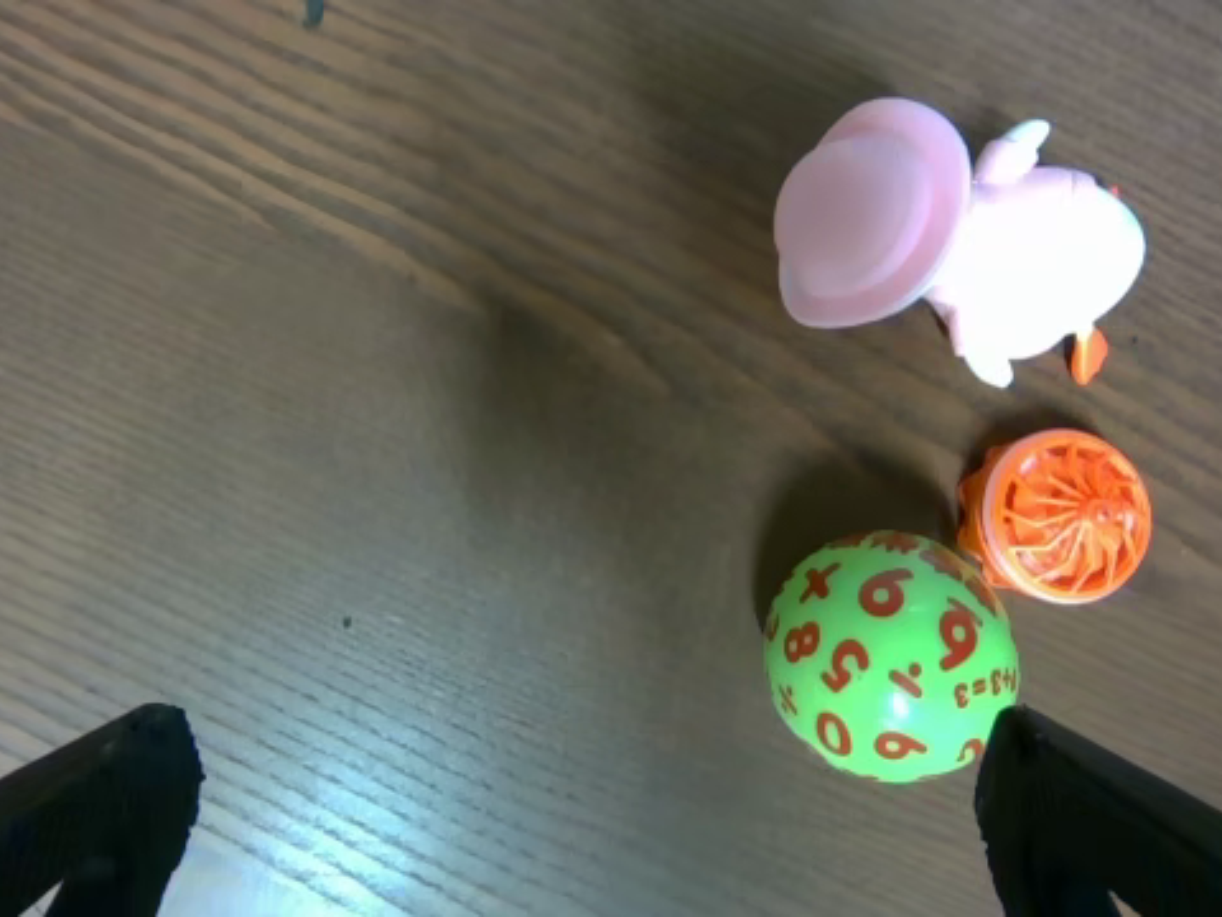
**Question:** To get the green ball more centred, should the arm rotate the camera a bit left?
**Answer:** no

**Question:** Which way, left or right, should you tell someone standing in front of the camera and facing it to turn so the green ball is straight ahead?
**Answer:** left

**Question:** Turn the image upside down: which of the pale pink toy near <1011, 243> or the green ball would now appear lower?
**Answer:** the pale pink toy

